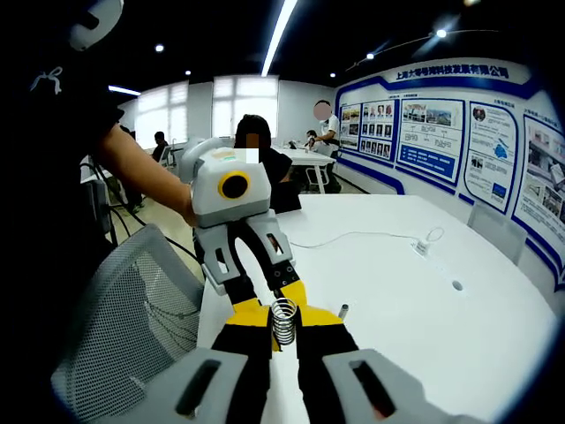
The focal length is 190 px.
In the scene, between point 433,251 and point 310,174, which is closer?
point 433,251

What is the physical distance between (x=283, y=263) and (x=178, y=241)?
204.4 centimetres

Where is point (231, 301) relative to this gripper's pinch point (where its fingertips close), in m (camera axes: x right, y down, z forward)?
(-0.046, 0.003, 0.005)

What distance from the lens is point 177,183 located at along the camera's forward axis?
241 millimetres

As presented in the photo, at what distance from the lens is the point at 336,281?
36.6 cm

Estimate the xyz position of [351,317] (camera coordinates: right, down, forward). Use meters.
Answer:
(0.116, 0.173, 0.280)

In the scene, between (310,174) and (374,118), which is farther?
(374,118)

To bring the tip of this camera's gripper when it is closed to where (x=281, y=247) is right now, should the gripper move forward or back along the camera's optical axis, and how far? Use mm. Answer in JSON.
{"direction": "forward", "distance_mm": 42}

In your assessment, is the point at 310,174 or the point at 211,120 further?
the point at 211,120

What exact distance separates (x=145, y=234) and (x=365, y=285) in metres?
0.43

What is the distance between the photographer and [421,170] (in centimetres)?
198.8

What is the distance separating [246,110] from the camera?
12.782 ft

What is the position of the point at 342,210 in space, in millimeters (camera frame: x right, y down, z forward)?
(221, -32, 710)

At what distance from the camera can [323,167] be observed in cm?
246.8

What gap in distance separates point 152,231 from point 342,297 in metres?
0.36

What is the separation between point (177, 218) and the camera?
229.4cm

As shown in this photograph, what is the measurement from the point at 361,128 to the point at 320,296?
12.548ft

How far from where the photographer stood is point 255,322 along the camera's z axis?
0.262ft

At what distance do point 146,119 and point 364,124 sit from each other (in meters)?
5.23

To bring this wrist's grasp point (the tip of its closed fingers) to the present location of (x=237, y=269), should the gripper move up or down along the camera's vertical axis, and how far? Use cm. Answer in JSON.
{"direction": "up", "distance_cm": 1.9}

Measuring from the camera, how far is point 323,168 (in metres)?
2.47

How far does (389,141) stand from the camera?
253.2cm

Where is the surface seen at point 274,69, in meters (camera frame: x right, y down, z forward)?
(-0.265, -3.647, 3.463)

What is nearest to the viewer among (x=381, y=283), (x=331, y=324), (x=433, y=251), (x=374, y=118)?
(x=331, y=324)

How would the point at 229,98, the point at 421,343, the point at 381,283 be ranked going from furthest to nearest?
the point at 229,98 → the point at 381,283 → the point at 421,343

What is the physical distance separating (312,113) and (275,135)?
1.11 metres

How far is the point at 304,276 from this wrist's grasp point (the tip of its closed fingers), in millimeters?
265
